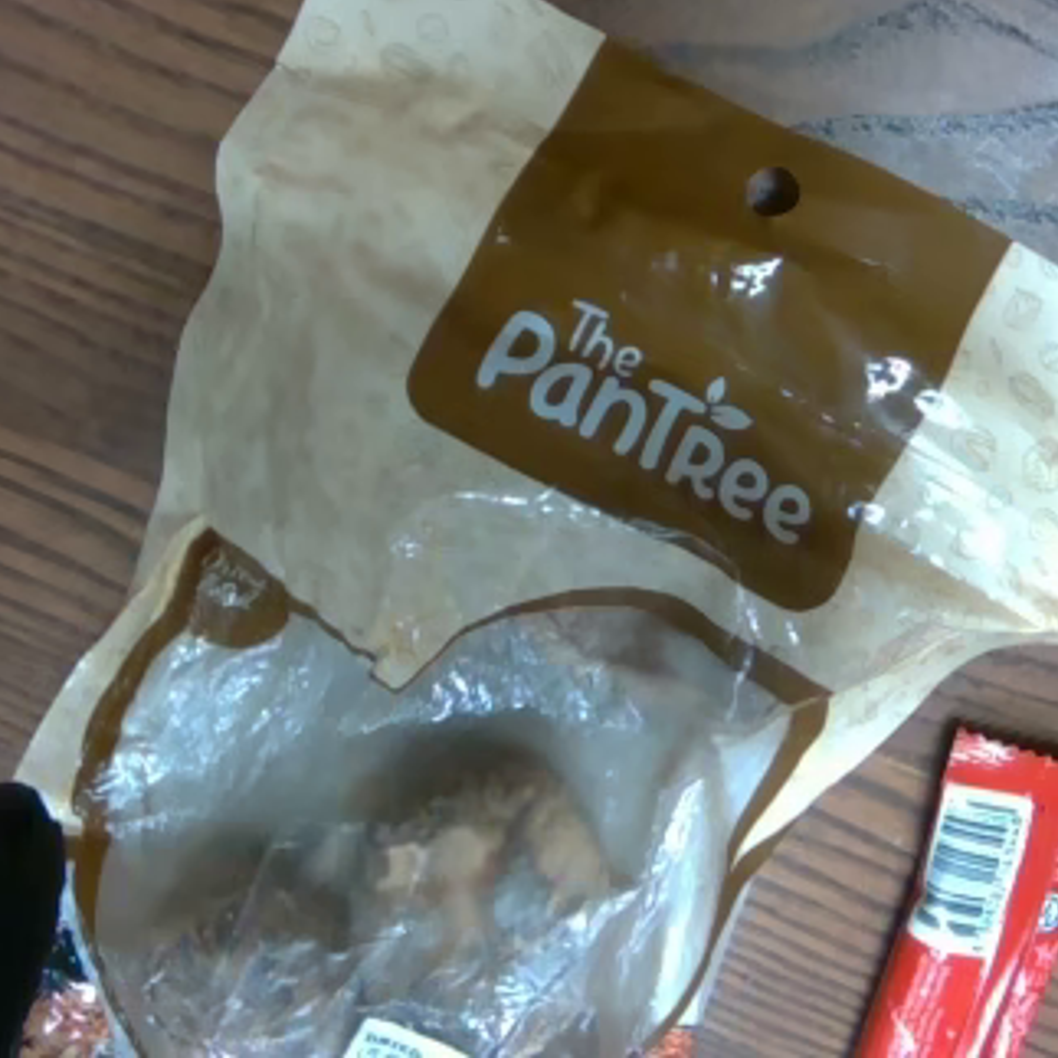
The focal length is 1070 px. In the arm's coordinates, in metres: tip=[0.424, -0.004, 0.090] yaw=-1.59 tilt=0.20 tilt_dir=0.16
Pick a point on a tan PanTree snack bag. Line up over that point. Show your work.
Tan PanTree snack bag: pixel (669, 440)
Going straight down, the gripper lands at: (612, 582)
Gap right in the image ≈ 0.009 m
Gap up in the image ≈ 0.022 m
Image right, in the arm's axes = (cos(yaw), sin(yaw)) = (cos(-1.59), sin(-1.59)) = (-0.019, -1.000)
Image up, in the arm's axes = (-sin(yaw), cos(yaw)) = (1.000, -0.019)
Move = gap right × image right + gap up × image up = 0.009 × (-0.019, -1.000) + 0.022 × (1.000, -0.019) = (0.022, -0.009) m
Target = tip + move = (0.424, -0.004) + (0.022, -0.009) = (0.446, -0.013) m
Distance to move = √(0.022² + (-0.009)²) = 0.024 m
Lined up before the move (within 0.02 m)? 0.024 ≥ 0.02, so no
